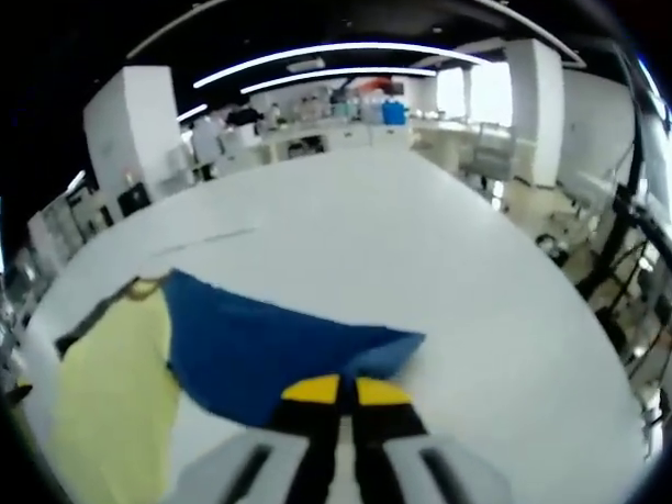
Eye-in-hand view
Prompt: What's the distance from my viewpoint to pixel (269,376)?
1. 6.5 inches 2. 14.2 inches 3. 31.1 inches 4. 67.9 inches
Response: 1. 6.5 inches

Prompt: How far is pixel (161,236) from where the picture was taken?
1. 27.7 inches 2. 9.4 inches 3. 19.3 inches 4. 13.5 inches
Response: 3. 19.3 inches

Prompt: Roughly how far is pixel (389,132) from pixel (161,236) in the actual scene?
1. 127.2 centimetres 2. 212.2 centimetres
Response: 2. 212.2 centimetres

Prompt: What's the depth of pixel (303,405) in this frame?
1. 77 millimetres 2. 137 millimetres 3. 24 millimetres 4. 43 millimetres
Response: 1. 77 millimetres

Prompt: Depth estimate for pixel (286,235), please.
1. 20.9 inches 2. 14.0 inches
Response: 2. 14.0 inches

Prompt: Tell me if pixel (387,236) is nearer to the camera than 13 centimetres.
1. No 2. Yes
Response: 1. No

